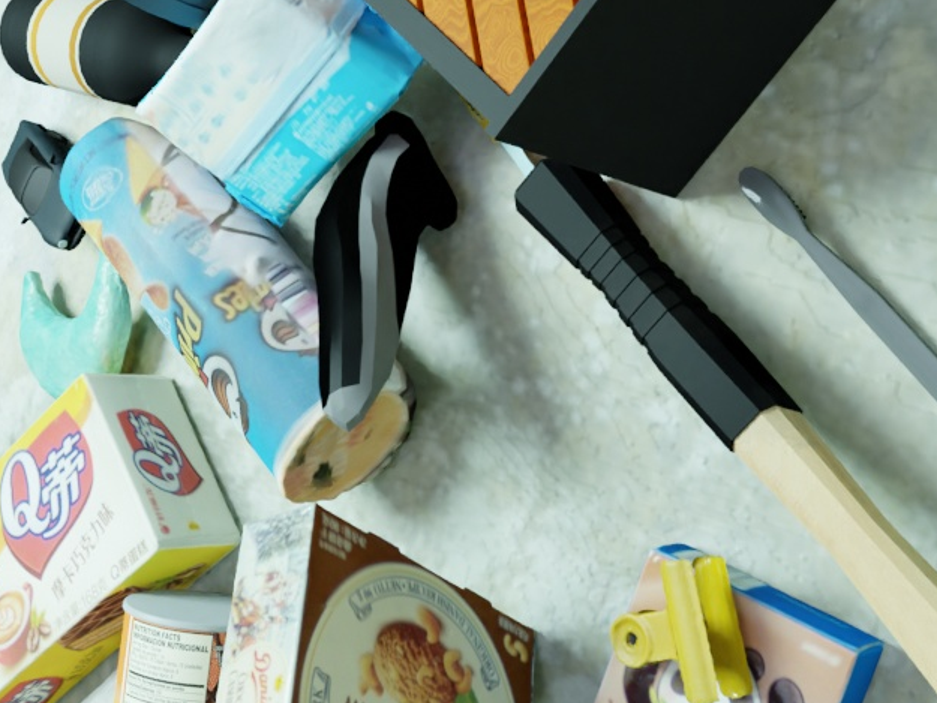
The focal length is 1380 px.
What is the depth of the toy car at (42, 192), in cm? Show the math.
Edge pixels: (31, 121), (49, 245)
Physical span across the line of sight ≈ 7.3 cm
Span in the image = √((49 - 31)² + (245 - 121)²) = 125 px
Distance from the camera = focal length · physical span / span in the image = 1380 · 7.3 / 125 = 80.6 cm
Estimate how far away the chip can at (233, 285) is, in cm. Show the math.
Edge pixels: (99, 124), (368, 478)
Physical span across the line of sight ≈ 22.1 cm
Span in the image = √((368 - 99)² + (478 - 124)²) = 445 px
Distance from the camera = focal length · physical span / span in the image = 1380 · 22.1 / 445 = 68.5 cm
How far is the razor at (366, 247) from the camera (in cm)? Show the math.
Edge pixels: (425, 139), (318, 384)
Physical span across the line of sight ≈ 11.9 cm
Span in the image = √((425 - 318)² + (384 - 139)²) = 267 px
Distance from the camera = focal length · physical span / span in the image = 1380 · 11.9 / 267 = 61.5 cm
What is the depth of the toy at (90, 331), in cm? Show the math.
Edge pixels: (101, 255), (55, 398)
Physical span across the line of sight ≈ 8.5 cm
Span in the image = √((101 - 55)² + (398 - 255)²) = 150 px
Distance from the camera = focal length · physical span / span in the image = 1380 · 8.5 / 150 = 78.2 cm
